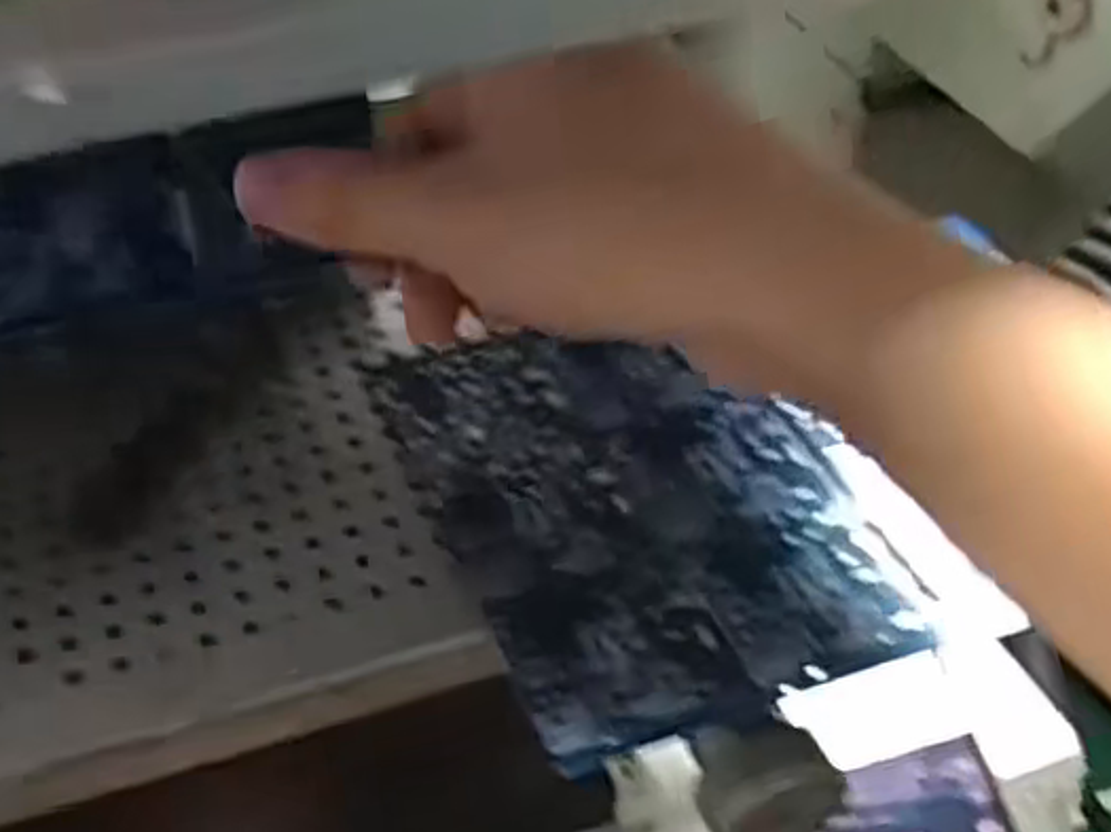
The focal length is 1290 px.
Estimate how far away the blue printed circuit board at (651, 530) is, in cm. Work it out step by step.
Opposite edges: (510, 333), (696, 731)
Actual size ~ 10.9 cm
Size in pixels = sqrt((696 - 510)**2 + (731 - 333)**2) = 439 px
Depth = focal length * actual size / size in pixels = 1290 * 10.9 / 439 = 32.0 cm
